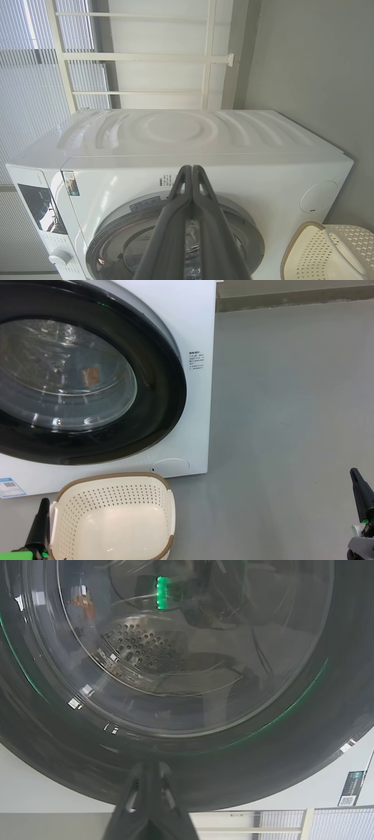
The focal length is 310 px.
Camera distance of the point at [219, 717] (cm)?
=> 34.4 cm
i need the depth for the point at [258, 646]
(in cm)
=> 33.2 cm
I need the actual distance from the point at [258, 646] to the point at [84, 716], not the on-screen one. (in cm)
=> 20.2 cm
how far away is the point at [84, 716] from the camera in this shot
(in cm)
=> 32.8 cm
How far into the scene is the point at [107, 758], counting from the camera (cm)?
=> 33.4 cm
Is the point at [356, 789] nearer to the point the photo was taken from than the point at [318, 709]? Return a boolean.
=> false
I want to know how far the point at [339, 563] is from the point at [219, 717]. (in cm)
=> 17.9 cm
I need the actual distance from the point at [356, 789] to the point at [107, 758], not the on-screen one. (in cm)
=> 32.5 cm
